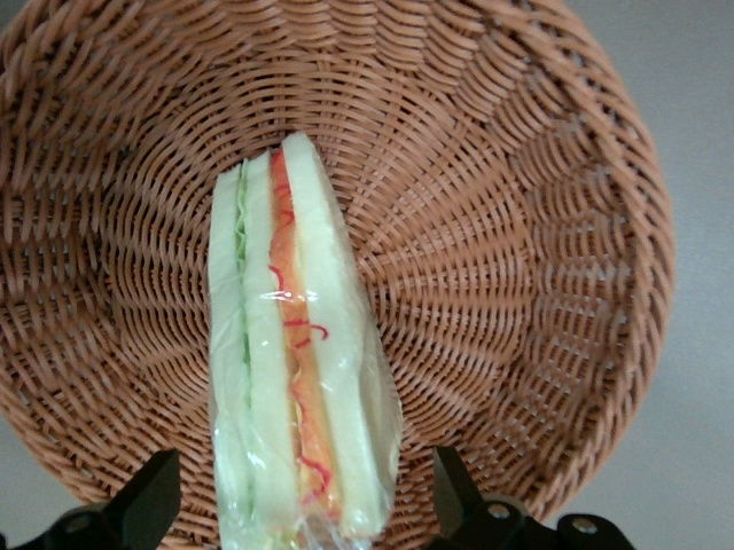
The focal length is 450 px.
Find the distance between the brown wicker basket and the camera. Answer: Around 0.20 m
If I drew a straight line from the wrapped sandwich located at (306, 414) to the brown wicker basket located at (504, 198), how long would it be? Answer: Around 0.13 m
